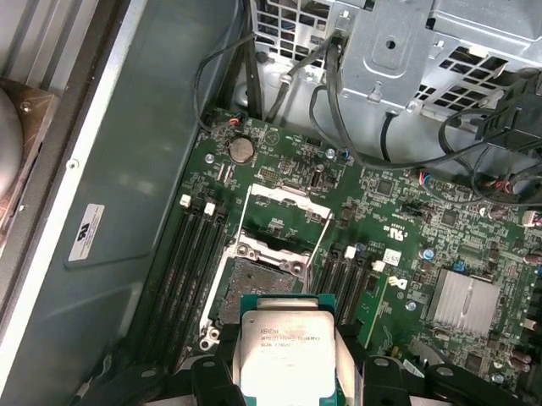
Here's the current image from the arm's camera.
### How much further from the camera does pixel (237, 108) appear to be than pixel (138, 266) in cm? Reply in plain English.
The gap is 4.8 cm.

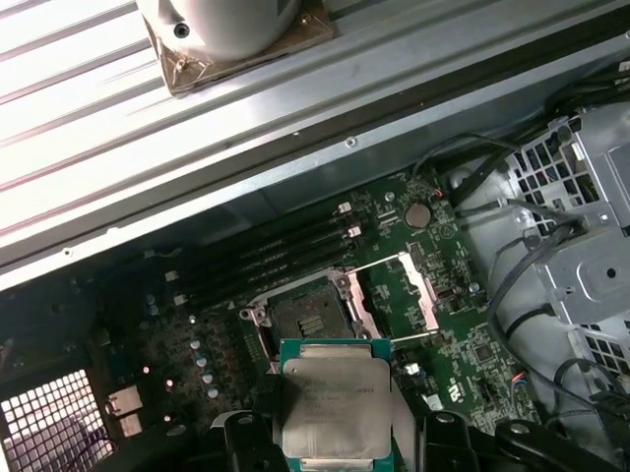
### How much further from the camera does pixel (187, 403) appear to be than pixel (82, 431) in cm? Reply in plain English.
The gap is 5.6 cm.

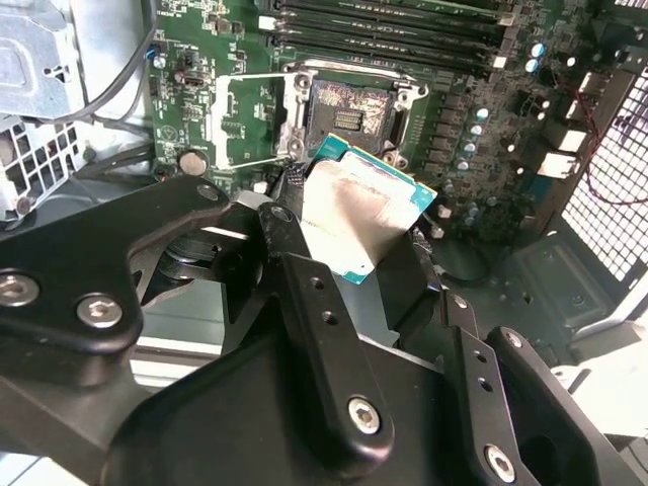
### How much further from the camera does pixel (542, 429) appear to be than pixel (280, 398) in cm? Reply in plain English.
The gap is 2.3 cm.

